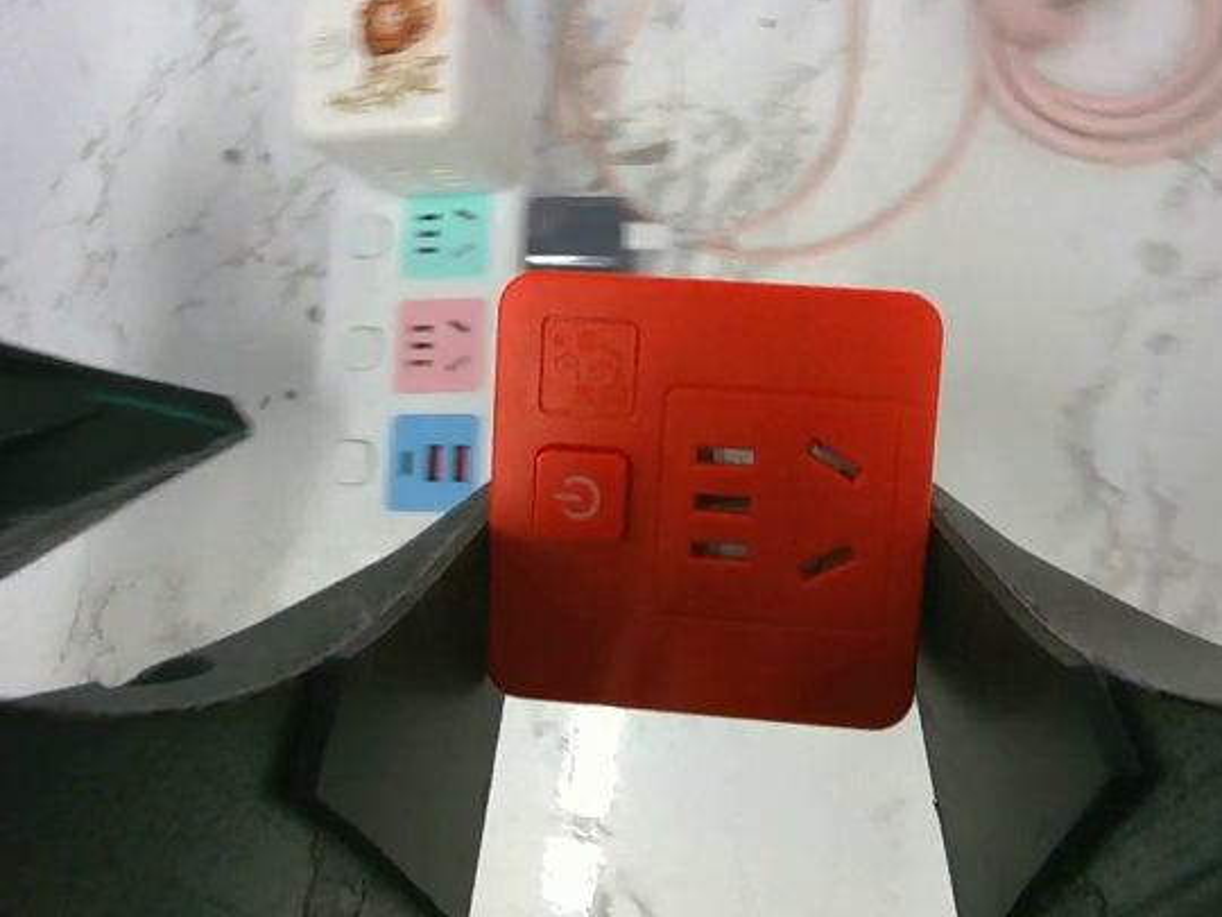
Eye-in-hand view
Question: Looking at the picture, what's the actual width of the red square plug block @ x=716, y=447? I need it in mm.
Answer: 56 mm or so.

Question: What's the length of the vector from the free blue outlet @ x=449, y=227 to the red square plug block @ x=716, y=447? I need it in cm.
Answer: The distance is about 23.9 cm.

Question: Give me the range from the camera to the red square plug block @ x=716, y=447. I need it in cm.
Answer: 11.3 cm.

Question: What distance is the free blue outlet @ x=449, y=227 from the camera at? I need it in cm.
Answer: Maybe 32.2 cm.

